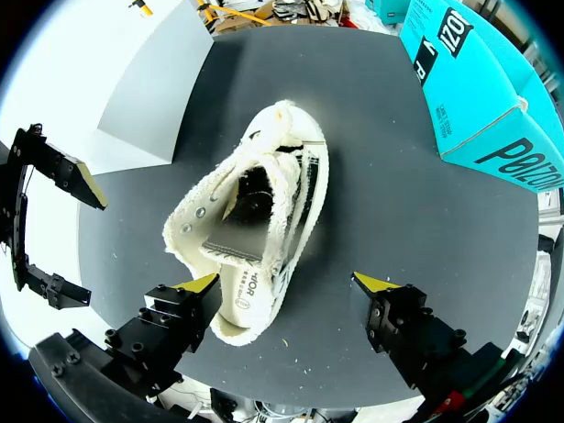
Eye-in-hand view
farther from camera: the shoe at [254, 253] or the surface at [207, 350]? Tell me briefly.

The surface at [207, 350], I'd say.

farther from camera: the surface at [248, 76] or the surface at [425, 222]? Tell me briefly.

The surface at [248, 76], I'd say.

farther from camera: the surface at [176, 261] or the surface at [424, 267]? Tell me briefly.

The surface at [176, 261], I'd say.

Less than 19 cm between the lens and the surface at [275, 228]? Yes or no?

Yes.

